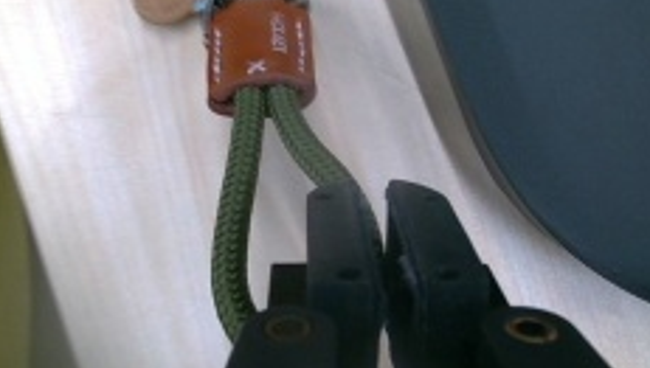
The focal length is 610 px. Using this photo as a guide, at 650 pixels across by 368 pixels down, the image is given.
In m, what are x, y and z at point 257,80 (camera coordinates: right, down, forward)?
(-0.016, -0.024, 0.144)

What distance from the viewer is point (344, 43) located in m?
0.182

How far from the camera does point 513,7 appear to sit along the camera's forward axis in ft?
0.569

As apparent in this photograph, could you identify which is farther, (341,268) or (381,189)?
(381,189)

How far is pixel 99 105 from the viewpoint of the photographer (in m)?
0.193

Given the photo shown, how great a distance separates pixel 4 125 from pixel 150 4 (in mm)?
65

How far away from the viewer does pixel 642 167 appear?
170 mm

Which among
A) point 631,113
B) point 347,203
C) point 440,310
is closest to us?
point 440,310

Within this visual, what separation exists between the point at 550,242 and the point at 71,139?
151 mm

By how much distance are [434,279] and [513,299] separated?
4.40 inches

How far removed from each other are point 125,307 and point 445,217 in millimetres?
135

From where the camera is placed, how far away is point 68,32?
7.63 inches

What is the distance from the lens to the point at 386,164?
0.598 feet

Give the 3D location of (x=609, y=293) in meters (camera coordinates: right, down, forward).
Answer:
(0.082, 0.032, 0.176)

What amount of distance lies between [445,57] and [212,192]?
0.264ft

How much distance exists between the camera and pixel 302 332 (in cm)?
7.2

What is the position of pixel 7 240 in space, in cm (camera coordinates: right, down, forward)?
(-14.3, 2.5, 27.1)

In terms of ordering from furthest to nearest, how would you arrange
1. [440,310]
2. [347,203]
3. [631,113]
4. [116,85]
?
[116,85]
[631,113]
[347,203]
[440,310]

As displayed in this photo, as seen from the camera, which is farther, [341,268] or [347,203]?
[347,203]

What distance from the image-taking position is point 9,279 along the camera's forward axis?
272 millimetres

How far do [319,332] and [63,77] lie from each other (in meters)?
0.158

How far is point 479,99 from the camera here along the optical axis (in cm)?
17.6
